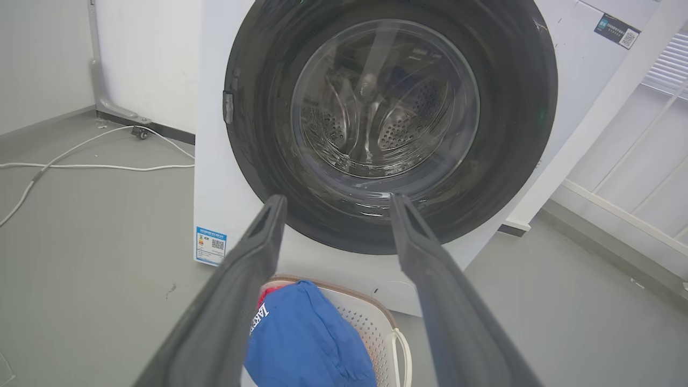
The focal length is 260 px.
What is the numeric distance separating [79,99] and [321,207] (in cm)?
109.8

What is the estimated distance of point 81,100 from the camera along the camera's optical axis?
0.942 m

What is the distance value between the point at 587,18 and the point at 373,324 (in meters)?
0.618

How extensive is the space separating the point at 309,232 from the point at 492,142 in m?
0.351

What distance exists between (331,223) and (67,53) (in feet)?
3.594

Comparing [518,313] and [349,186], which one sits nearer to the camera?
[349,186]

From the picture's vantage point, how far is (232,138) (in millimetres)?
426

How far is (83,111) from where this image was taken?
37.96 inches

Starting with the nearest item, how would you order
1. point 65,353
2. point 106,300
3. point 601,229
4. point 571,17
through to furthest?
point 571,17 < point 65,353 < point 106,300 < point 601,229

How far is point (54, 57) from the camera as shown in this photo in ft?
2.583

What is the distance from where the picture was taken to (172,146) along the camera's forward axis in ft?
3.486

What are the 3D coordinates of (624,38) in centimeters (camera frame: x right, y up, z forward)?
(39.7, 20.8, 34.2)

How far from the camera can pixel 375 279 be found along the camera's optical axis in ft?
2.033

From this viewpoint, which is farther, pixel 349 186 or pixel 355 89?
pixel 349 186

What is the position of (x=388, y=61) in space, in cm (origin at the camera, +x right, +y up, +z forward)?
(7.1, 19.5, 40.5)

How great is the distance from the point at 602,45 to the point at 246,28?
1.621ft

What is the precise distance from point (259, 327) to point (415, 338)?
1.355ft

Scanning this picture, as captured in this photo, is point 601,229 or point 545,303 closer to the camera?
point 545,303

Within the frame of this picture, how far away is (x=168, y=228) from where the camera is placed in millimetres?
727

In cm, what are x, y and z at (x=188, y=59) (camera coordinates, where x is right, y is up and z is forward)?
(-55.5, 45.9, 92.9)

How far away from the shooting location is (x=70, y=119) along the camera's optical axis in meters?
0.991

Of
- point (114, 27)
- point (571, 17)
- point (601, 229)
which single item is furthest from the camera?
point (601, 229)

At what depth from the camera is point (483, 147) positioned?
1.357 ft
